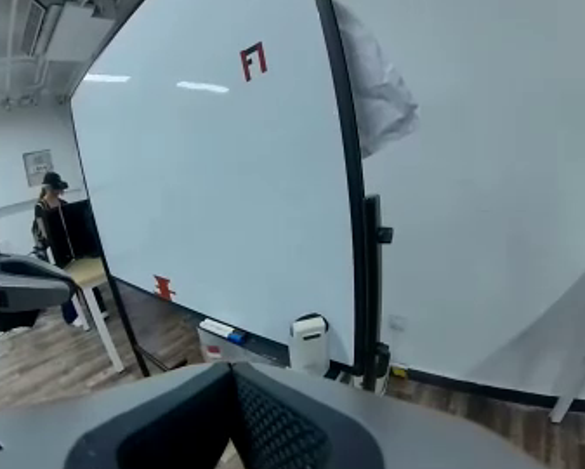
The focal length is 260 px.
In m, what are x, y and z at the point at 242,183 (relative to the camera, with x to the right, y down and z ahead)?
(-0.095, -0.100, 0.495)

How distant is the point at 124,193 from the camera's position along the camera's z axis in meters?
0.773

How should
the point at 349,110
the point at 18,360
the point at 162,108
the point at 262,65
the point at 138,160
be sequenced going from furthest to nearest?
the point at 18,360
the point at 138,160
the point at 162,108
the point at 262,65
the point at 349,110

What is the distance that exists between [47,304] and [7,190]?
15.344ft

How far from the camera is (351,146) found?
14.73 inches

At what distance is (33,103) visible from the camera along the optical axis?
8.801 ft

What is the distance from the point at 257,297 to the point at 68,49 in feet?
10.963

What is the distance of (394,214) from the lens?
1.214 m

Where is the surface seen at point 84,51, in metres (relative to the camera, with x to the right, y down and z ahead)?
(-2.180, -2.112, 1.956)

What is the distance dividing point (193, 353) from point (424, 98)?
2.004 meters

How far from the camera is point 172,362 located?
1.581 metres

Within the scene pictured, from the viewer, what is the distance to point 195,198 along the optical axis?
579 mm

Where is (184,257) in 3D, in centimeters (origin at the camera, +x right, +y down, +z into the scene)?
(-29.2, 6.5, 67.0)

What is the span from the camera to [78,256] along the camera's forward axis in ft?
5.462

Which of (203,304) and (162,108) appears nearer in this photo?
(162,108)

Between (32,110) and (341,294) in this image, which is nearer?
(341,294)

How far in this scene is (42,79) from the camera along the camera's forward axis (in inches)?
91.33

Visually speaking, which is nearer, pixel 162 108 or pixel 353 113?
pixel 353 113

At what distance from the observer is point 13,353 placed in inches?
56.84

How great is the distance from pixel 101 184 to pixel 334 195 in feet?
3.130

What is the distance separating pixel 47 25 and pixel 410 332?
377.1 centimetres

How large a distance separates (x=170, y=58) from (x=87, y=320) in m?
2.553

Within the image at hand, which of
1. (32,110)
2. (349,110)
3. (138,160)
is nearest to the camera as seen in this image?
(349,110)
